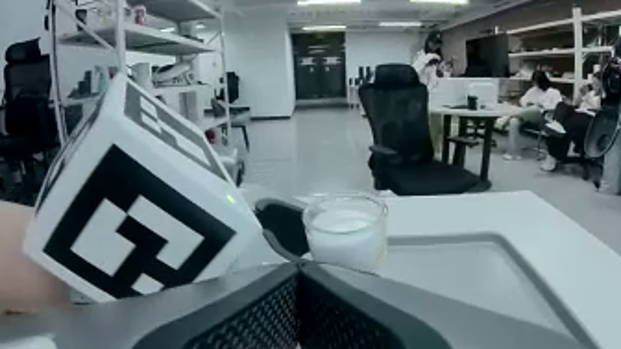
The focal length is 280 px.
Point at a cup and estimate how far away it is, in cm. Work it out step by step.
Position in the image: (344, 224)
Opposite edges: (305, 231), (385, 231)
Size in pixels = 385 - 305 = 80 px
Real size ≈ 5.1 cm
Distance = focal length · real size / size in pixels = 280 · 5.1 / 80 = 17.9 cm
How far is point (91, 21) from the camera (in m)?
1.368
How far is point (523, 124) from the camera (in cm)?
288.2
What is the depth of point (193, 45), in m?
2.270
